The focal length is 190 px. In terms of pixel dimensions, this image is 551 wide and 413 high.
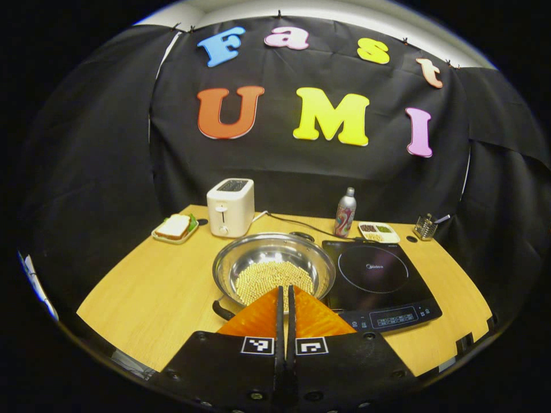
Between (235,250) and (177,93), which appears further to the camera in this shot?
(177,93)

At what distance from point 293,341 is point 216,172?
83.9cm

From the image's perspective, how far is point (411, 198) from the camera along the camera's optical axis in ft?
2.398

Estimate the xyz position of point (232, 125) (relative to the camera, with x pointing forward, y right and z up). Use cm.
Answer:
(74.6, -20.3, 41.3)

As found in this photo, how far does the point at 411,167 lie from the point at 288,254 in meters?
0.760

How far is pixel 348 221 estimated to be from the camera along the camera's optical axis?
22.73 inches

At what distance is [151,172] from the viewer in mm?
765

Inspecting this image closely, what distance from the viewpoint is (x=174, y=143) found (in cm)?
76.7

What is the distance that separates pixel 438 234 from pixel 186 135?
1.421 m

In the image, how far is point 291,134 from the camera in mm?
750

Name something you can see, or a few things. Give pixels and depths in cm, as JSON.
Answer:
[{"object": "toaster", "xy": [231, 207], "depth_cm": 52.7}, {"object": "bottle", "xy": [345, 212], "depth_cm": 56.7}, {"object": "pot", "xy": [274, 269], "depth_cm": 43.0}, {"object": "induction cooktop", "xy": [378, 277], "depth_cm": 34.6}]

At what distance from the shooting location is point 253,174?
0.812m

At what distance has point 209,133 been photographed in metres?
0.758

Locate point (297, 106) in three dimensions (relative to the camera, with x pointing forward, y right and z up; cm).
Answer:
(70.7, 8.8, 51.0)

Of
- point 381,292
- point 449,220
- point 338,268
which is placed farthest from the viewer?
point 449,220

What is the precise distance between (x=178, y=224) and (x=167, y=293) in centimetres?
28.4

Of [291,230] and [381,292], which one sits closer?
[381,292]

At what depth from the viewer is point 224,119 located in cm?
73.8
